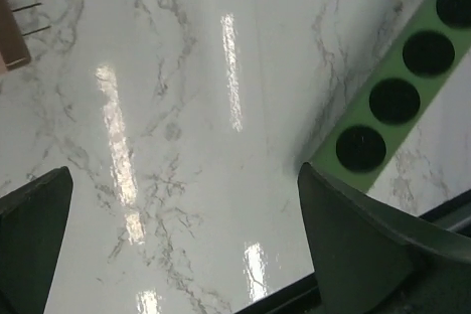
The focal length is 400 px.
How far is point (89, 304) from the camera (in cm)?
26.6
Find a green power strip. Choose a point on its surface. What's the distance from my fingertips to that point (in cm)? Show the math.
Where the fingertips would meet: at (183, 175), depth ≈ 14.9 cm
Green power strip: at (386, 109), depth ≈ 31.8 cm
Forward = object depth − fingertip depth = 31.8 − 14.9 = 16.9 cm
Right of the fingertips ≈ 16.3 cm
Down from the fingertips ≈ -3.3 cm
Distance = √(forward² + right² + down²) = √(16.9² + 16.3² + (-3.3)²) = 23.7 cm
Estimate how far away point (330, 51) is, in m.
0.327
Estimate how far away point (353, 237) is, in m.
0.099
